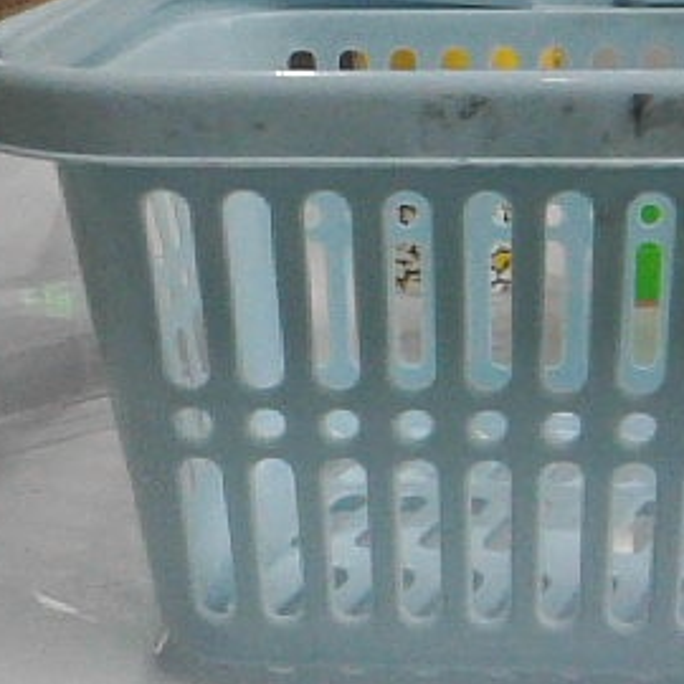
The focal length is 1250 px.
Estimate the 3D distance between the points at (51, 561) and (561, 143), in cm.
25.9
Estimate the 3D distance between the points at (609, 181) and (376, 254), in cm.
5.8
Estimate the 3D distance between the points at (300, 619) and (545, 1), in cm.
25.2
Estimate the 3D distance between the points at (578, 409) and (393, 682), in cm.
11.0
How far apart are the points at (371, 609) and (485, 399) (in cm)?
7.5
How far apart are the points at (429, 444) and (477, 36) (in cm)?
20.6
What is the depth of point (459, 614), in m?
0.346
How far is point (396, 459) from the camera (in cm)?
32.4
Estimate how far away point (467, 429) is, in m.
0.319
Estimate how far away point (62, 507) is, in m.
0.460
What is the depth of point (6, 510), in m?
0.457
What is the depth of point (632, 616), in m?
0.344
